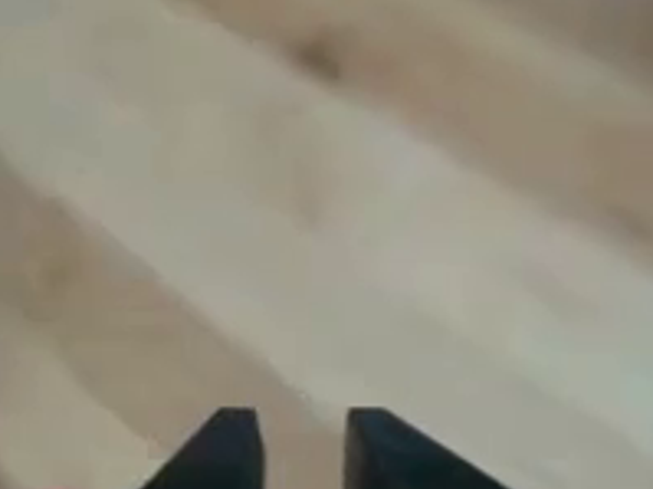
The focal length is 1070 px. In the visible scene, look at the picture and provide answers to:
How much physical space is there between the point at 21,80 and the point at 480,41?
0.627ft

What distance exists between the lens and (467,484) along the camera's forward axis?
88mm

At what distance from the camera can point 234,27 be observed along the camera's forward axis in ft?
1.291

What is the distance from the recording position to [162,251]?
375 mm

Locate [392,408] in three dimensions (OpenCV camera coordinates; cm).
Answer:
(1.9, 4.9, 32.4)

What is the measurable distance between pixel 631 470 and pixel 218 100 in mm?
189

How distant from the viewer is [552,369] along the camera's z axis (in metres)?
0.309

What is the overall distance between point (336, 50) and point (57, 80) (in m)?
0.121

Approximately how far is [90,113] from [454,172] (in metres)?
0.151

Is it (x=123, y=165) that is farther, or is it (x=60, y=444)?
(x=123, y=165)

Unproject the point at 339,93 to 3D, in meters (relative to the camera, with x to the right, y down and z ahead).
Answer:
(0.003, -0.051, 0.366)

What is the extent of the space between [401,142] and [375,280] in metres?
0.047

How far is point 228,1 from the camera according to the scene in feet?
1.309

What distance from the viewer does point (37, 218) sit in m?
0.404

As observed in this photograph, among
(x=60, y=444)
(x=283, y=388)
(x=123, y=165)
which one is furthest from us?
(x=123, y=165)

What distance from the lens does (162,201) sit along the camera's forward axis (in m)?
0.382

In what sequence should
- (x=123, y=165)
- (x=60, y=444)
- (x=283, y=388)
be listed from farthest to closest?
(x=123, y=165) > (x=60, y=444) > (x=283, y=388)

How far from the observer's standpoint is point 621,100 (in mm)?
327

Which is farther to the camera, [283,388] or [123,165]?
[123,165]

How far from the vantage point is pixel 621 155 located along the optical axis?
321 mm

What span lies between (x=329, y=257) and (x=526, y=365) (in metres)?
0.073

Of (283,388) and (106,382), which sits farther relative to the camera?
(106,382)

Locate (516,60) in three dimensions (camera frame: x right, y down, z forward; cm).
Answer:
(5.8, -5.7, 34.4)
